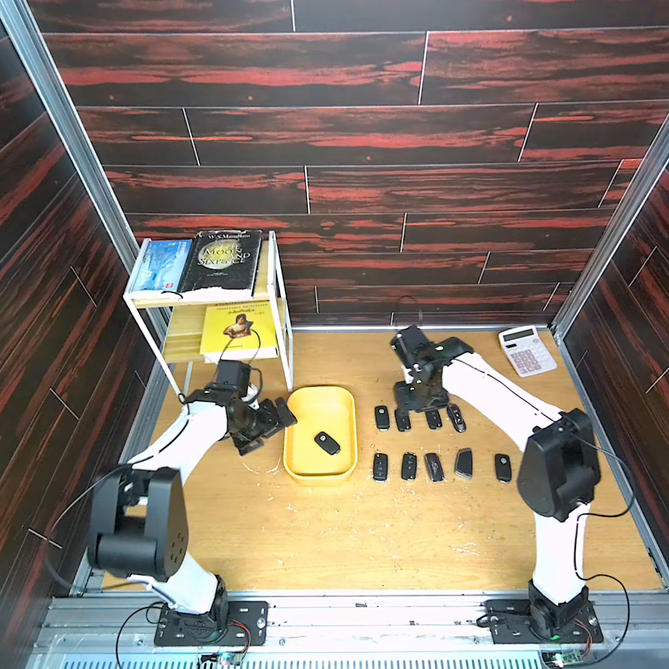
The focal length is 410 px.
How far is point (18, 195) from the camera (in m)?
0.697
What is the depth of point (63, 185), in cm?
81.7
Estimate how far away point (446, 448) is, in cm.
98.6
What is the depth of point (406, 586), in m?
0.796
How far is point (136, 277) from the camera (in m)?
0.842
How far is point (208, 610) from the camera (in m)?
0.643
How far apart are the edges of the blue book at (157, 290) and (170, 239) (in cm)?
15.7
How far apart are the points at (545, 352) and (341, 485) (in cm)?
69.4
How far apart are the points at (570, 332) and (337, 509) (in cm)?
88.5
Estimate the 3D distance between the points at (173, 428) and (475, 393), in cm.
43.9
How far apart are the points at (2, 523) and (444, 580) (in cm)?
78.3
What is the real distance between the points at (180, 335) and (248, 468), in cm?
37.6
